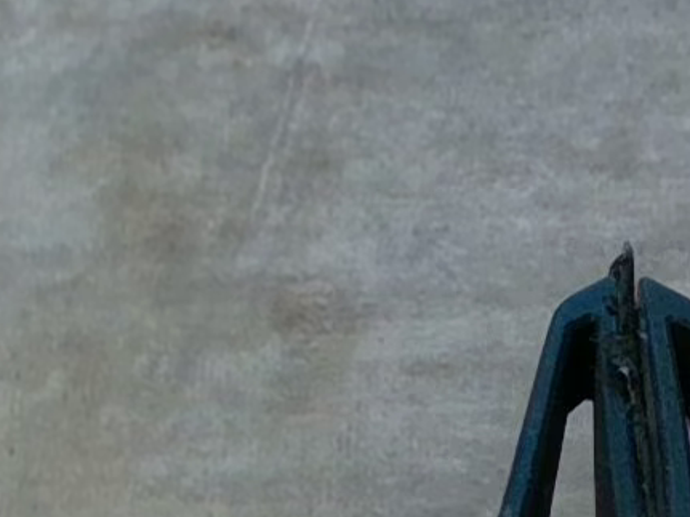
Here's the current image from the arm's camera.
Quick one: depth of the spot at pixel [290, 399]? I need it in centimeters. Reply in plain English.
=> In this image, the depth of the spot at pixel [290, 399] is roughly 74.1cm.
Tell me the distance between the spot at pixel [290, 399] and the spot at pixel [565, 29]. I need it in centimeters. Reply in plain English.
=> The distance from the spot at pixel [290, 399] to the spot at pixel [565, 29] is 34.9cm.
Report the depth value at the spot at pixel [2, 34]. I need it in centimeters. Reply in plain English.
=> In this image, the depth of the spot at pixel [2, 34] is roughly 90.0cm.
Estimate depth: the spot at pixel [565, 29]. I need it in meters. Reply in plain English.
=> In this image, the depth of the spot at pixel [565, 29] is roughly 0.797m.
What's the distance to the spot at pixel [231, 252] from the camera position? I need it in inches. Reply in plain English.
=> From the lens, the spot at pixel [231, 252] is about 31.2in away.
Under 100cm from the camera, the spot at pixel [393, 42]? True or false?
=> true
